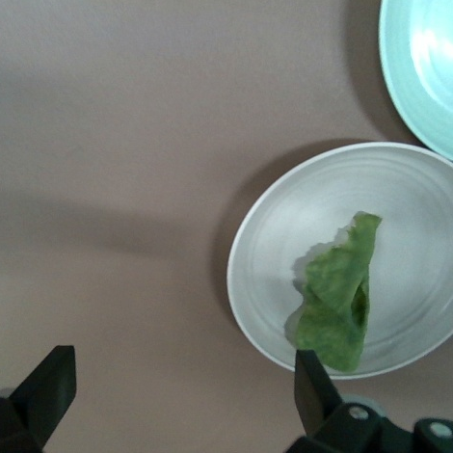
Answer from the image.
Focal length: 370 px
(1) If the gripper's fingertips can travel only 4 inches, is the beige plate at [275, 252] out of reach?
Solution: Yes.
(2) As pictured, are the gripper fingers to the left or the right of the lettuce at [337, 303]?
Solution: Left.
